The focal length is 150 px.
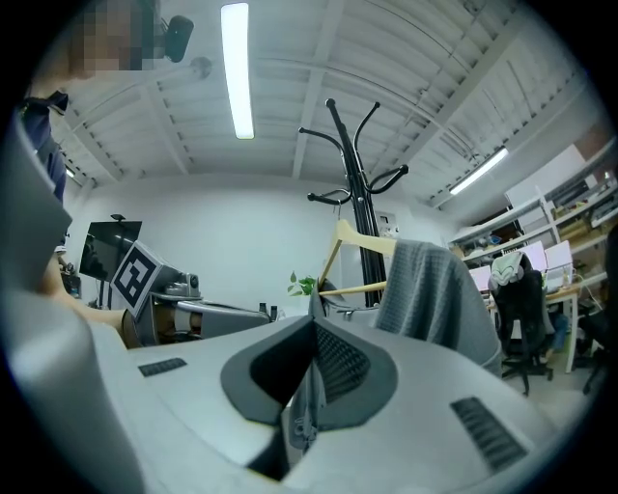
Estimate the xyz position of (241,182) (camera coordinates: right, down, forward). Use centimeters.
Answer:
(-98.3, -90.6, 186.0)

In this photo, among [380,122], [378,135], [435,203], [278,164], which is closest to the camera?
[380,122]

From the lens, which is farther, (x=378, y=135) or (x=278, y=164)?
(x=278, y=164)

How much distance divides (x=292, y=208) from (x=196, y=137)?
5.366 ft

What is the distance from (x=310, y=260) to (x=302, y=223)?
49.3cm

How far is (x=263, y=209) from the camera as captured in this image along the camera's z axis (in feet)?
5.872

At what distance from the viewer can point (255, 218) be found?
5.700ft

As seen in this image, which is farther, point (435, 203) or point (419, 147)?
point (435, 203)

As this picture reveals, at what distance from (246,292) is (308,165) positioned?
1914 millimetres

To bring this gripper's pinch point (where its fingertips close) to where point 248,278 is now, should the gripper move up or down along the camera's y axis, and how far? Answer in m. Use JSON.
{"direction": "down", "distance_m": 0.301}

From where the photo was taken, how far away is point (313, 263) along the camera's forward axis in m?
1.681

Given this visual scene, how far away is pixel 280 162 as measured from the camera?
192.6 centimetres

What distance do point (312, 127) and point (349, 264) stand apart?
5.250ft

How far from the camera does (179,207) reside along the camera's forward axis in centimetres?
158.0

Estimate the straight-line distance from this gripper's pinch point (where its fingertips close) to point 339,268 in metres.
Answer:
1.082

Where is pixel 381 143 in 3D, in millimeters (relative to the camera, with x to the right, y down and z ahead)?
(932, -1360, 1568)

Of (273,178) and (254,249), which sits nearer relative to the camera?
(254,249)

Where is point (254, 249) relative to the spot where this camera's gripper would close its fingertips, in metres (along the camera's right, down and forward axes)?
(-0.649, -0.018, 1.515)

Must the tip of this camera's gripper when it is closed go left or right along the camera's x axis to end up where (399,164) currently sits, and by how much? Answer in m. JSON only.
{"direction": "right", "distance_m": 1.310}

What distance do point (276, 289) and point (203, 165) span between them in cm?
218.7

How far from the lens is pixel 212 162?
177.2 centimetres

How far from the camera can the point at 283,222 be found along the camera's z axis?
5.852 ft

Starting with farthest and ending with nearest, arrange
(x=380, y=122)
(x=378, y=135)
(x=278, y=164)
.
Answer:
(x=278, y=164) → (x=378, y=135) → (x=380, y=122)

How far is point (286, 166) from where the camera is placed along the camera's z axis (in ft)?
6.581

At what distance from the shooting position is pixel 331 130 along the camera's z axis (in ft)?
4.801

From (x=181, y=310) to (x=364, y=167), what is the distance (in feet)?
8.132

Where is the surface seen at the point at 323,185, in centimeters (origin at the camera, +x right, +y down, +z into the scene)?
(19.4, -91.2, 208.4)
